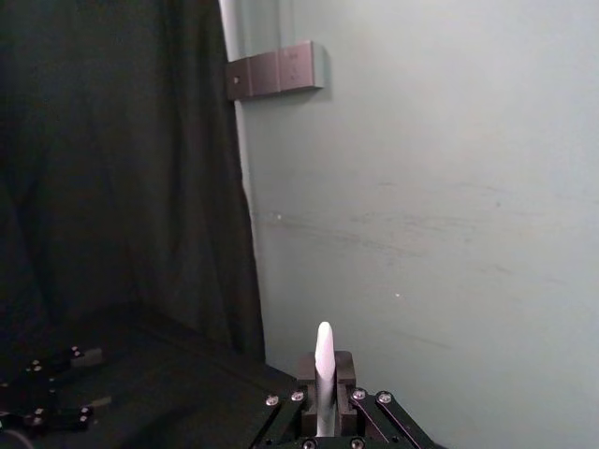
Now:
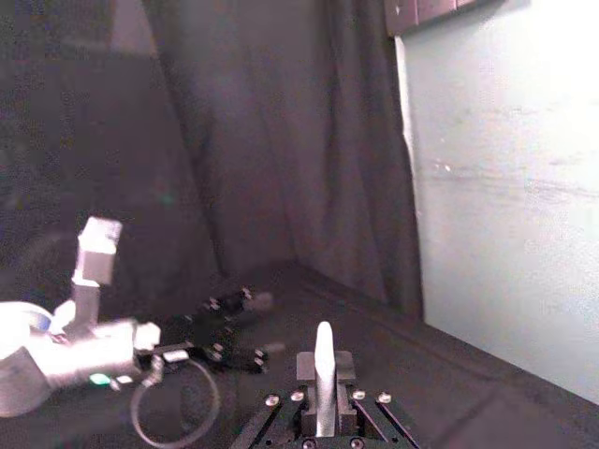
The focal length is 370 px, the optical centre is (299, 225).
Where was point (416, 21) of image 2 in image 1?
[251, 93]
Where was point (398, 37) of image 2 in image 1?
[238, 102]
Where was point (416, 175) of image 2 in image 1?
[253, 220]
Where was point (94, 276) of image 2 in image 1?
out of view
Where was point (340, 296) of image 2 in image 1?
[179, 340]
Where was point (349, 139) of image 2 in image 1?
[193, 187]
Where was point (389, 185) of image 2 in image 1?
[231, 230]
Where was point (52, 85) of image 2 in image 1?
out of view
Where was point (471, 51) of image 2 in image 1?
[294, 124]
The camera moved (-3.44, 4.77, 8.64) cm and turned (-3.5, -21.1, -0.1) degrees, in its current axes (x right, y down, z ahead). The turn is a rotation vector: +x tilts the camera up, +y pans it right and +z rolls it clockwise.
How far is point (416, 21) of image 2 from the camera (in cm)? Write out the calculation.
In image 1: (251, 93)
Lens distortion: small
With the camera's turn undone = (251, 93) rotated by (3.5, 21.1, 0.1) degrees = (390, 64)
Parallax in y = 64 − 21 = 43 px
Pixels from centre = 64 − 225 = -161 px
Depth = (focal length × move down − pixels from centre × move ahead) / parallax = (370 × 4.77 − (-161) × 8.64) / 43 = (1764.9 − (-1391.04)) / 43 = 3155.94 / 43 = 73.4 cm
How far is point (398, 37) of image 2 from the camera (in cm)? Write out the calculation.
In image 1: (238, 102)
Lens distortion: small
With the camera's turn undone = (238, 102) rotated by (3.5, 21.1, 0.1) degrees = (376, 75)
Parallax in y = 75 − 37 = 38 px
Pixels from centre = 75 − 225 = -150 px
Depth = (focal length × move down − pixels from centre × move ahead) / parallax = (370 × 4.77 − (-150) × 8.64) / 38 = (1764.9 − (-1296)) / 38 = 3060.9 / 38 = 80.5 cm
